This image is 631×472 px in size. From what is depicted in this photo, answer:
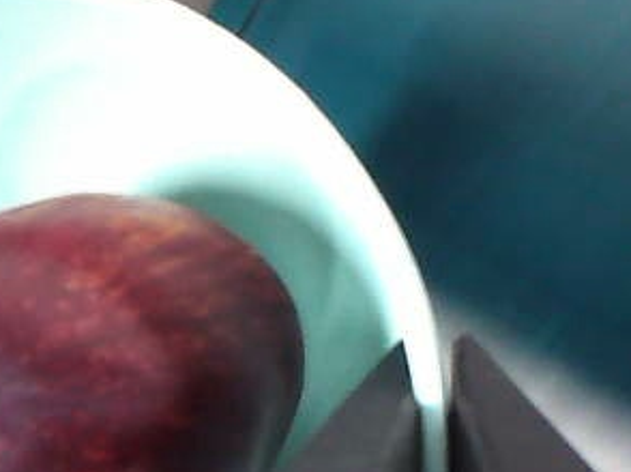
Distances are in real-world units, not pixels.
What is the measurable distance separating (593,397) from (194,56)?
14.5cm

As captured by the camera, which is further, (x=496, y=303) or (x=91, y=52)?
(x=496, y=303)

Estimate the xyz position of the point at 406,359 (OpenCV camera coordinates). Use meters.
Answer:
(0.011, 0.014, 0.113)

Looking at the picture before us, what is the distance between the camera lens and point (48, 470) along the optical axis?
0.378ft

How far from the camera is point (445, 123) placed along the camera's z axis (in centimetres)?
25.4

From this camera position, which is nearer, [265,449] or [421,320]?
[421,320]

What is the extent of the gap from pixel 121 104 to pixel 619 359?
0.138 metres

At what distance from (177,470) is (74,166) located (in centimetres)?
5.4

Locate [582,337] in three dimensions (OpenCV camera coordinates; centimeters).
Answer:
(6.4, 2.5, 22.9)

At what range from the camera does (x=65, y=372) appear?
11.8 centimetres

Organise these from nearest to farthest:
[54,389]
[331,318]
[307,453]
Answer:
[307,453] < [54,389] < [331,318]

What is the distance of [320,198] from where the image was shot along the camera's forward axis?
0.138 meters

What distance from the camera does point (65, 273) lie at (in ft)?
0.407

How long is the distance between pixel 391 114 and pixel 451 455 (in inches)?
6.39

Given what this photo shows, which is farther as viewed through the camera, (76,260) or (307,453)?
(76,260)

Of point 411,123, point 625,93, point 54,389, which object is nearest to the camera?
point 54,389

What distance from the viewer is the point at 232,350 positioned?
12.9 cm

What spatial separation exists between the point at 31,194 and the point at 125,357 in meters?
0.048

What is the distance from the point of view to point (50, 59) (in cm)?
13.4

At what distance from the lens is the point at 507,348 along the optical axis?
0.773 ft

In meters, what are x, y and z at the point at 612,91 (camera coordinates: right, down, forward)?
(0.076, -0.037, 0.238)

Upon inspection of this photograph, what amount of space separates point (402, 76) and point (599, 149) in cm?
5.8

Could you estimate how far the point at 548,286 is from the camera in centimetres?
23.5
